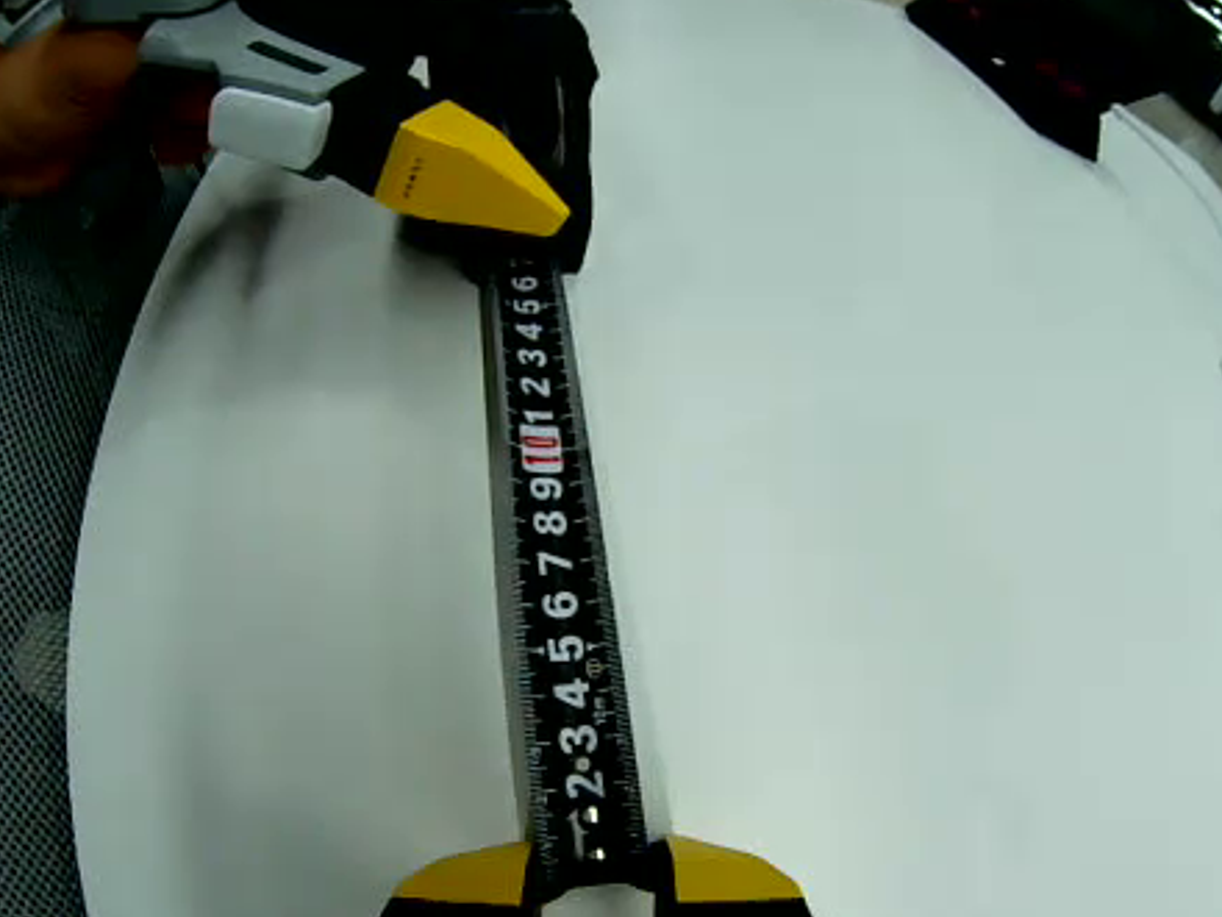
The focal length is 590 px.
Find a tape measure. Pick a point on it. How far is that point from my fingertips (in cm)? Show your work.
Where the fingertips would meet: pixel (615, 816), depth ≈ 12.5 cm
Tape measure: pixel (565, 654), depth ≈ 11.9 cm
Ahead = object depth - fingertip depth = 11.9 - 12.5 = -0.6 cm
Right of the fingertips ≈ -1.1 cm
Down from the fingertips ≈ -4.0 cm
Distance = sqrt(ahead^2 + right^2 + down^2) = sqrt((-0.6)^2 + (-1.1)^2 + (-4.0)^2) = 4.2 cm
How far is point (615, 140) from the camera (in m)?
0.20
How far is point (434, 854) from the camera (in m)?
0.12
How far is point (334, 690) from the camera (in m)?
0.14
